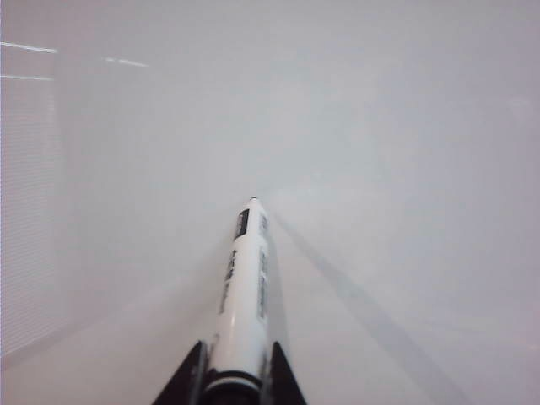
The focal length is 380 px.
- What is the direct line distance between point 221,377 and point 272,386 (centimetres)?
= 1
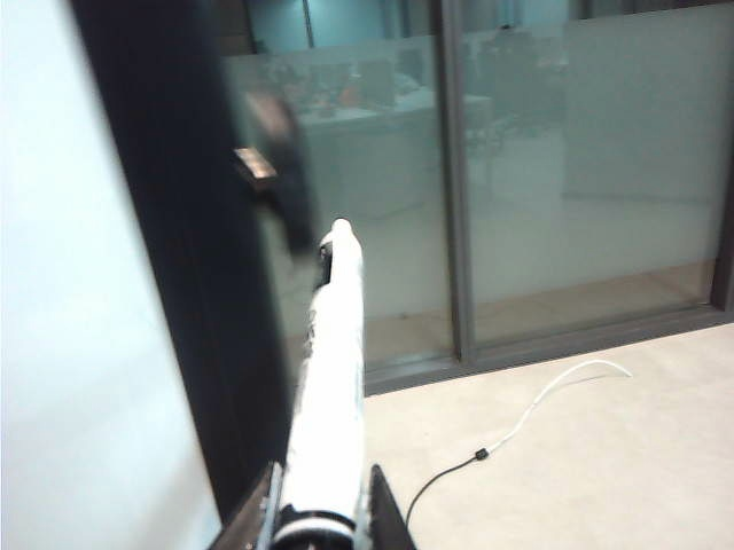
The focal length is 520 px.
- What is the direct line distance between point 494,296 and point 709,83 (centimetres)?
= 95
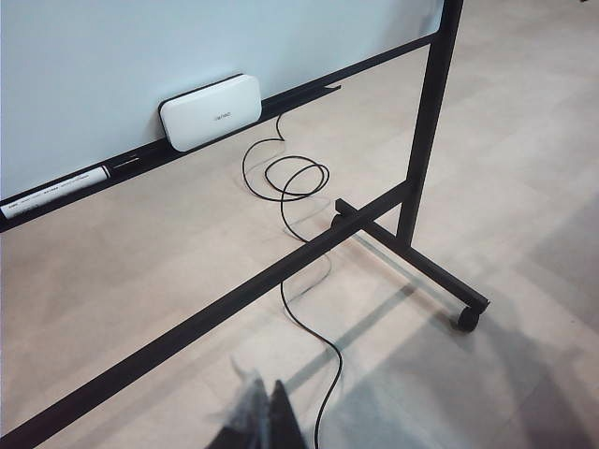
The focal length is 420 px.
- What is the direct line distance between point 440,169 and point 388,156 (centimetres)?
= 20
